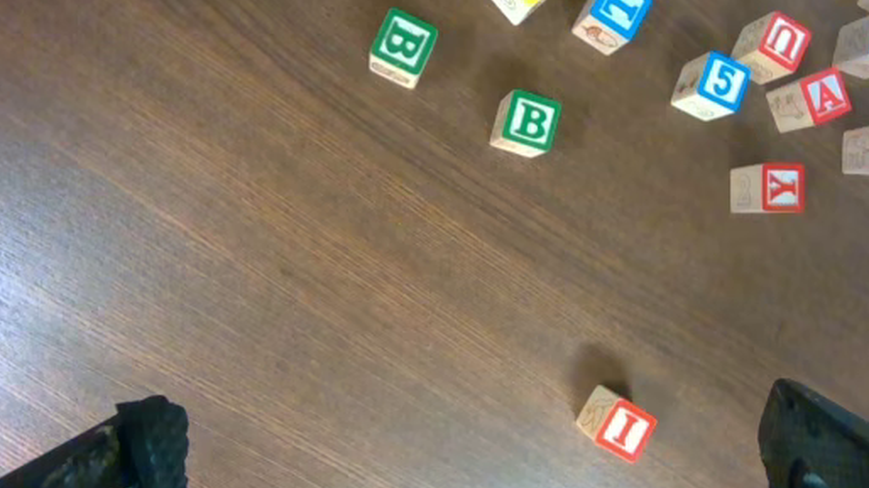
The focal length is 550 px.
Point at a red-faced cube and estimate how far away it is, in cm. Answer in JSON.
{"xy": [616, 424], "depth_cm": 32.8}
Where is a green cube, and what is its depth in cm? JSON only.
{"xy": [406, 41], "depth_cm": 30.8}
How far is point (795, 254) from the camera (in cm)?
38.0
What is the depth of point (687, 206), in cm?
36.8
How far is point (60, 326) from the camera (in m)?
0.308
